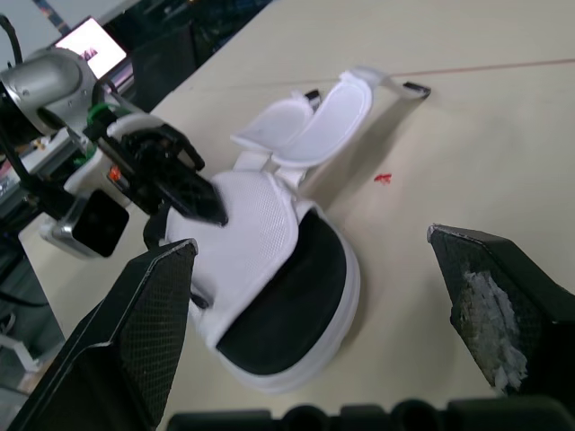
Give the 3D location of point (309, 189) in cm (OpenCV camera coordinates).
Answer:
(1.8, -2.5, 28.3)

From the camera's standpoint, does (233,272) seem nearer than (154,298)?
No

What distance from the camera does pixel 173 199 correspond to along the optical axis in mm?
231

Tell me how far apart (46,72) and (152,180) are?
0.141 m

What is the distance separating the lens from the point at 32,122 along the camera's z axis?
0.288 metres

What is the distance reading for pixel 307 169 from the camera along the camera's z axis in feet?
0.755

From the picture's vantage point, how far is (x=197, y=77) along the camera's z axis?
70.5 cm

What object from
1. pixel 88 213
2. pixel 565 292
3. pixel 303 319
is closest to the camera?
pixel 565 292

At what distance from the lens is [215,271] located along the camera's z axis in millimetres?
213

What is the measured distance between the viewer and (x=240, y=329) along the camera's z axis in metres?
0.192

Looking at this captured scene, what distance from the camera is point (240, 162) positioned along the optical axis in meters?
0.294

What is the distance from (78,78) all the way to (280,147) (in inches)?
7.17

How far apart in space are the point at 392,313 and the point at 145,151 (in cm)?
19.3

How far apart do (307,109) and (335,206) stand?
3.63 inches

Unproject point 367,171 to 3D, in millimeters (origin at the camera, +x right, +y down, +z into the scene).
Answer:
(61, -37, 267)

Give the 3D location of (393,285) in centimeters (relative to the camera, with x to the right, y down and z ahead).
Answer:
(5.9, 3.6, 19.5)

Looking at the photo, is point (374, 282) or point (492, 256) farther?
point (374, 282)

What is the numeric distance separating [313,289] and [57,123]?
0.262 m

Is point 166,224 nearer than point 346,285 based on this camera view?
No

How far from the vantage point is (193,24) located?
946mm

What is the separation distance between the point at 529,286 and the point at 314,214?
0.159m

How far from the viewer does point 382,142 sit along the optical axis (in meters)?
0.279

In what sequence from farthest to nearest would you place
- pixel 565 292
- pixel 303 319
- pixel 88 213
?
1. pixel 88 213
2. pixel 303 319
3. pixel 565 292
